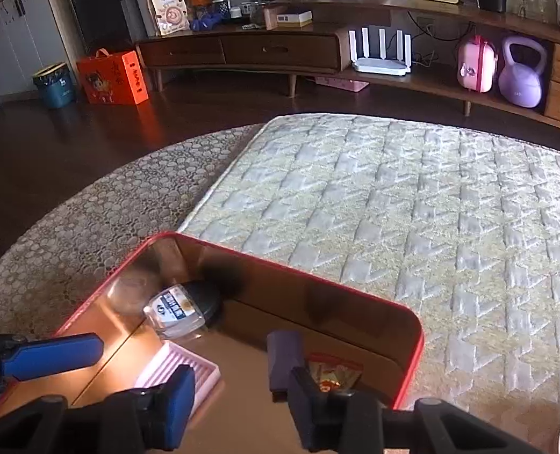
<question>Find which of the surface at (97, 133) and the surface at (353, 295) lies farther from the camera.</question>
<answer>The surface at (97, 133)</answer>
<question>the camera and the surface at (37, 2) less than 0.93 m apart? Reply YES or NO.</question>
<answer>NO</answer>
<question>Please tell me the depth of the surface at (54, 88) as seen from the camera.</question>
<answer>2.32 m</answer>
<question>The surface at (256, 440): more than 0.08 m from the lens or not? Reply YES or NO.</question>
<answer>YES</answer>
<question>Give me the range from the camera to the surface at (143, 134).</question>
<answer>1.76 m</answer>
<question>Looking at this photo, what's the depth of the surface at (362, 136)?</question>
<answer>0.44 m</answer>
